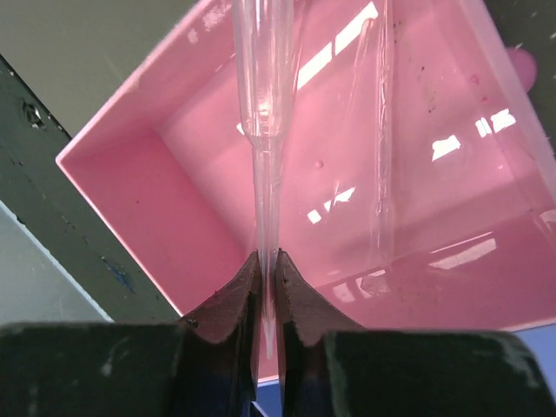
| distance from fingertips to the pink tray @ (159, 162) | 10 centimeters |
